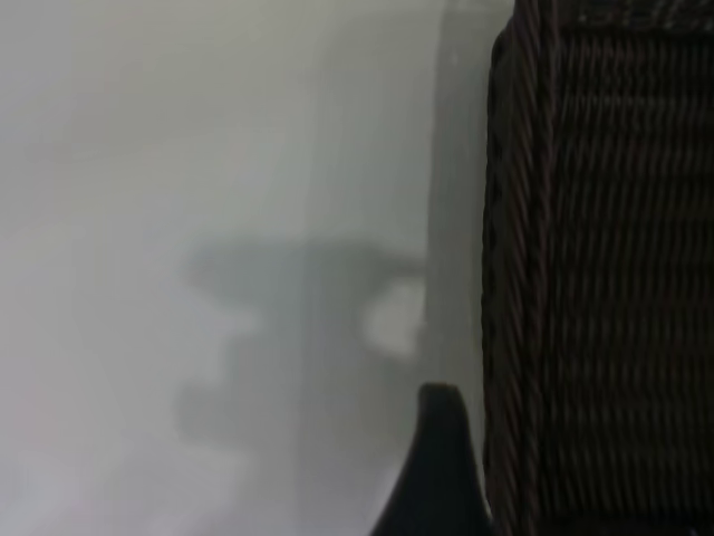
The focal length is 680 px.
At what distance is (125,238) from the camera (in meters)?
0.353

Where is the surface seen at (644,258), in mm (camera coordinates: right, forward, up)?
(142, 351, 9)

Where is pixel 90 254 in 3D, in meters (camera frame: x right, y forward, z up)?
(-0.140, 0.351, 0.011)

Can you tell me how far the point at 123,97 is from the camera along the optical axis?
1.181 feet

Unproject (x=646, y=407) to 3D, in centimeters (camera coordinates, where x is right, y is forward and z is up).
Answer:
(14.0, 34.3, -6.5)

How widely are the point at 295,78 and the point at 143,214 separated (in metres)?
0.108

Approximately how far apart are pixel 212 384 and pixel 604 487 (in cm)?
20.0

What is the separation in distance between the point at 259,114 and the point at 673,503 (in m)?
0.286

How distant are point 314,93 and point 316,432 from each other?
0.588 ft

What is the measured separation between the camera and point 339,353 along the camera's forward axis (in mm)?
355

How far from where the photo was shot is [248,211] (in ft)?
1.176

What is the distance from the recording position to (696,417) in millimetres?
344

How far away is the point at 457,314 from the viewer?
361 mm

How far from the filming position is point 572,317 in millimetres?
345

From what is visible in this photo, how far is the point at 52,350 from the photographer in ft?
1.133

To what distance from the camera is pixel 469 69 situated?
373 millimetres

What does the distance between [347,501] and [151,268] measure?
15.6 centimetres

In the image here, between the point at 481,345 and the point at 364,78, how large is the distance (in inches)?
6.15
